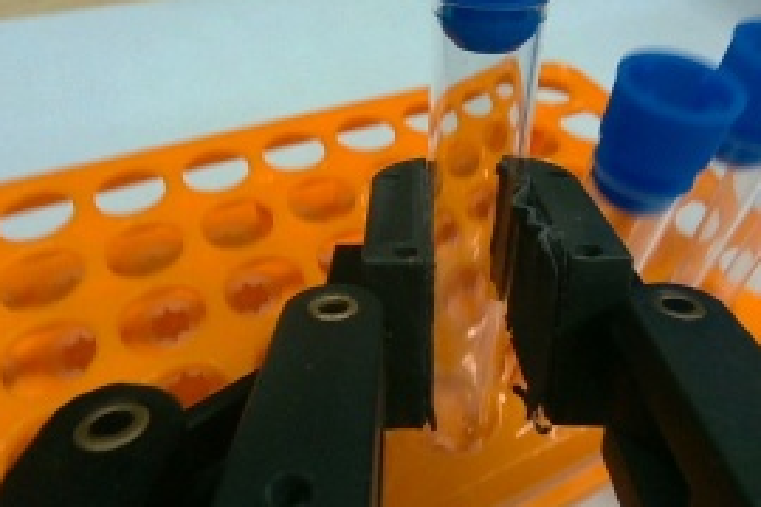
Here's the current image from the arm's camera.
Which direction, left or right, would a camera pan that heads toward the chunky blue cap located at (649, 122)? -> right
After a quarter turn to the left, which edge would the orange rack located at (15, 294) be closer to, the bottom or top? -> bottom
